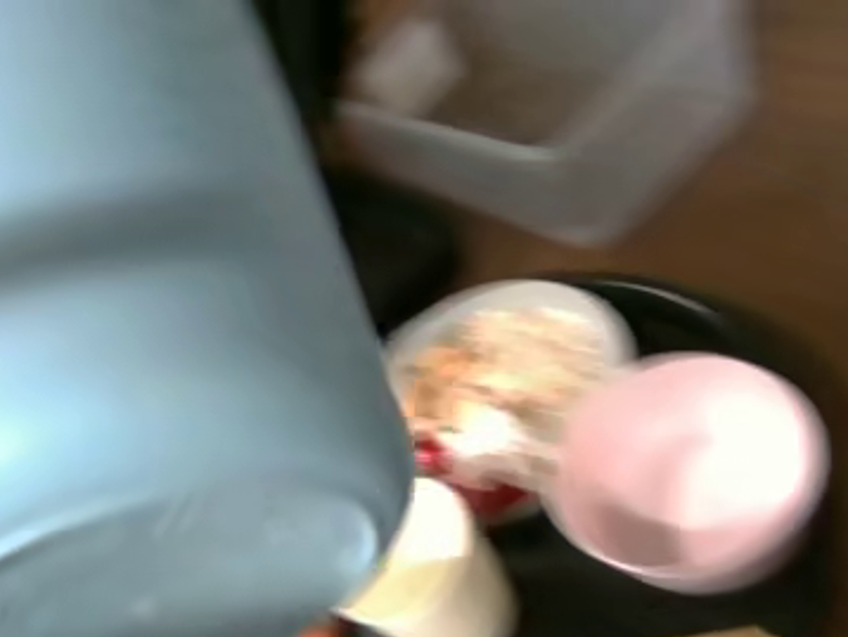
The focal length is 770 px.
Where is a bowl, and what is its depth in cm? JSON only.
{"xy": [685, 462], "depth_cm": 40.5}
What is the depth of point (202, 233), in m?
0.077
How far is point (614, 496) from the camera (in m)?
0.414
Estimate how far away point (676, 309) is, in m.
0.455
